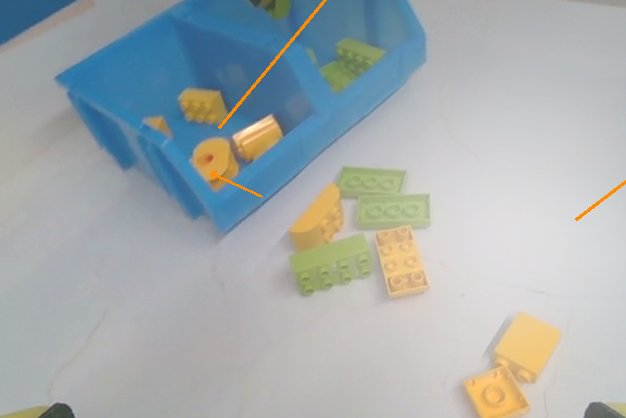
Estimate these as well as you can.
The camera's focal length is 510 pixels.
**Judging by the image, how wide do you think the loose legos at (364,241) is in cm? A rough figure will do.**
4 cm

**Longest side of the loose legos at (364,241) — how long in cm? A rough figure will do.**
6 cm

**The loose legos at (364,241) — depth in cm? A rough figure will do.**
41 cm

